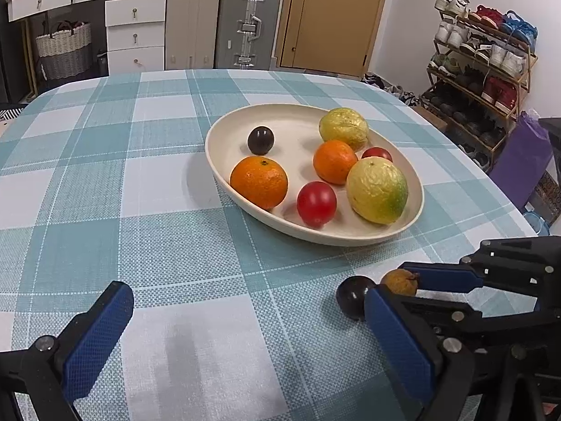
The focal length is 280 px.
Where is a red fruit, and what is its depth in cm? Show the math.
Position in the image: (317, 198)
Endpoints: (304, 185), (328, 221)
Apparent span = √((328 - 304)² + (221 - 185)²) = 43 px
Real span ≈ 3.4 cm
Distance from the camera = focal length · real span / apparent span = 280 · 3.4 / 43 = 22.1 cm
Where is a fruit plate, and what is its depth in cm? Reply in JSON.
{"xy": [295, 125], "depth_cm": 34.4}
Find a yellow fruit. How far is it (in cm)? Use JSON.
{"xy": [345, 125], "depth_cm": 28.1}
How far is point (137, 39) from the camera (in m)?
1.464
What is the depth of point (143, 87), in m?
0.421
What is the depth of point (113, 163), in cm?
26.3
